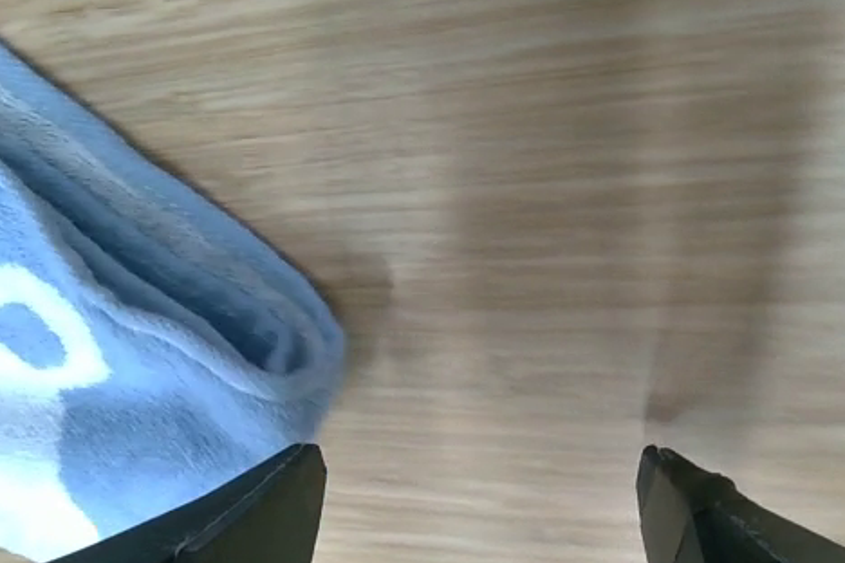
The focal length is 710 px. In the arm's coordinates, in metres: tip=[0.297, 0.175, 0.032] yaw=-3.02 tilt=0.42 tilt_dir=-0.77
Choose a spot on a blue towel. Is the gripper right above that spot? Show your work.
Blue towel: at (116, 352)
Going straight down, the gripper lands at: (499, 417)
Offset right in the image: about -0.086 m
Offset up in the image: about 0.014 m
Image right, in the arm's axes = (cos(yaw), sin(yaw)) = (cos(-3.02), sin(-3.02)) = (-0.993, -0.121)
Image up, in the arm's axes = (-sin(yaw), cos(yaw)) = (0.121, -0.993)
Move = offset right * image right + offset up * image up = -0.086 * (-0.993, -0.121) + 0.014 * (0.121, -0.993) = (0.087, -0.003) m
Target = tip + move = (0.297, 0.175) + (0.087, -0.003) = (0.384, 0.172) m
Distance to move = sqrt(0.087^2 + (-0.003)^2) = 0.087 m
Lined up (within 0.02 m)? 0.087 >= 0.02, so no
